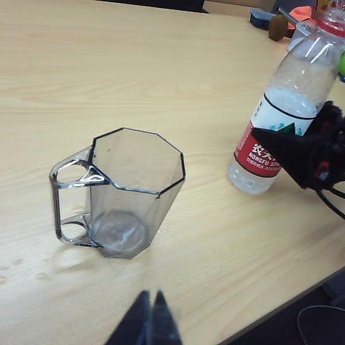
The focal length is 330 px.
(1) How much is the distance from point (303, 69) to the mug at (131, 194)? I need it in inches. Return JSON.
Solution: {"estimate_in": 8.9}
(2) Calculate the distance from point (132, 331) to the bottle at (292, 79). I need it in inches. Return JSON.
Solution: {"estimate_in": 12.9}
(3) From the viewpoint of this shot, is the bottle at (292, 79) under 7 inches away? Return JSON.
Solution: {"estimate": false}
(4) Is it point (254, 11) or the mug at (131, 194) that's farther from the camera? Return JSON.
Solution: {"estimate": "point (254, 11)"}
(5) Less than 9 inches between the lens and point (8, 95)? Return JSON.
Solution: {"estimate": false}
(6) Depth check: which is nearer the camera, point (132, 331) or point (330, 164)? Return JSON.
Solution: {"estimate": "point (132, 331)"}
